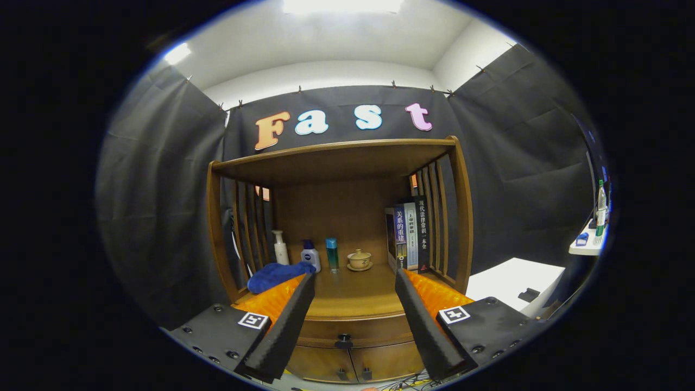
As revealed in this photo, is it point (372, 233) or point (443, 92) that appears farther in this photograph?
point (443, 92)

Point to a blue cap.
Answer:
[307, 245]

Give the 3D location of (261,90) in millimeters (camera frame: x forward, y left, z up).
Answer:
(1075, 766, 1098)

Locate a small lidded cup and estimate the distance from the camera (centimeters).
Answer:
(359,259), 51.4 centimeters

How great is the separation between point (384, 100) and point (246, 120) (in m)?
1.017

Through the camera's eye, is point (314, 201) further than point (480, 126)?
No

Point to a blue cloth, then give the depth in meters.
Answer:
(277,274), 0.397 meters

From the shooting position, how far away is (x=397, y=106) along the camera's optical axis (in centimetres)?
105.0

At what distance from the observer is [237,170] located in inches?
13.09

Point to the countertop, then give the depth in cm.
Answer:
(353, 293), 38.0 cm

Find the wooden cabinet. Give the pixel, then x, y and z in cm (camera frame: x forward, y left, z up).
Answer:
(347, 228), at (60.5, 1.3, -10.0)

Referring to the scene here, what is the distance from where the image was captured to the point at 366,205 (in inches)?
24.09

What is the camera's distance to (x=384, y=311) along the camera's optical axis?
28.0cm

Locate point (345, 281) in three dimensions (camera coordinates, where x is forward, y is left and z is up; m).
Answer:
(0.464, 0.017, -0.256)

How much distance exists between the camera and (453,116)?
105.8cm

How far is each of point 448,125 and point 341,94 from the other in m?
0.821

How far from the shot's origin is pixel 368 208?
61.1 cm

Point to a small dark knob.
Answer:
(343, 342)

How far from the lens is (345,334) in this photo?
0.258 metres

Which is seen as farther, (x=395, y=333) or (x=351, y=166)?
(x=351, y=166)

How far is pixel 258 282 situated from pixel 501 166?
52.62 inches

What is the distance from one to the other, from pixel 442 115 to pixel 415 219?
3.672 feet

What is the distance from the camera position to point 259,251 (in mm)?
451
